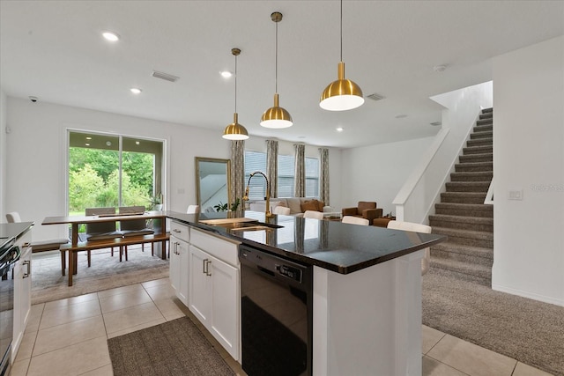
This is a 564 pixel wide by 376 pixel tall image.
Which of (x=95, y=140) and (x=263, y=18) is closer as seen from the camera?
(x=263, y=18)

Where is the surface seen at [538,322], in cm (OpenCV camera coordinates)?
(225, 118, 222)

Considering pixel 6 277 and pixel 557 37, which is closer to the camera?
pixel 6 277

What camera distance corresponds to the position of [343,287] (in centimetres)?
112

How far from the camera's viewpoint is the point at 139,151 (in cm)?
580

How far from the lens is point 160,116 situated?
552 centimetres

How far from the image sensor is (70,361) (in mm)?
1801

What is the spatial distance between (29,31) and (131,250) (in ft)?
12.3

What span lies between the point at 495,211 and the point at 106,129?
265 inches

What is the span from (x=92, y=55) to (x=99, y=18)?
84cm

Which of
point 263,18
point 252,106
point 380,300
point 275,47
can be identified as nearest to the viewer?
point 380,300

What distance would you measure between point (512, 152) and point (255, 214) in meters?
3.02

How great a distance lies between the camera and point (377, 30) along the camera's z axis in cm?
248

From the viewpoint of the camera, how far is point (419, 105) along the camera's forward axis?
4.76m

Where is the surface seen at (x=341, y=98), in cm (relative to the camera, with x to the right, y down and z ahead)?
(44, -66, 185)

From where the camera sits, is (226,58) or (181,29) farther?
(226,58)

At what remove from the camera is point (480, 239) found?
3525 millimetres

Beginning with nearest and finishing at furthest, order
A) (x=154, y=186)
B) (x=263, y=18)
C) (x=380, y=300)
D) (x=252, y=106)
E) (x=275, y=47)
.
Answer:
1. (x=380, y=300)
2. (x=263, y=18)
3. (x=275, y=47)
4. (x=252, y=106)
5. (x=154, y=186)

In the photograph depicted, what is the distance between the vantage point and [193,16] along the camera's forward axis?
7.47ft

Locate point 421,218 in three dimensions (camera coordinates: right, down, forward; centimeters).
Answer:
(227, 50, 411)

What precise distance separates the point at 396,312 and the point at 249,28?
2.64 meters

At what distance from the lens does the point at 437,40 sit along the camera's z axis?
2.63m

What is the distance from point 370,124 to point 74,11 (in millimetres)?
5734
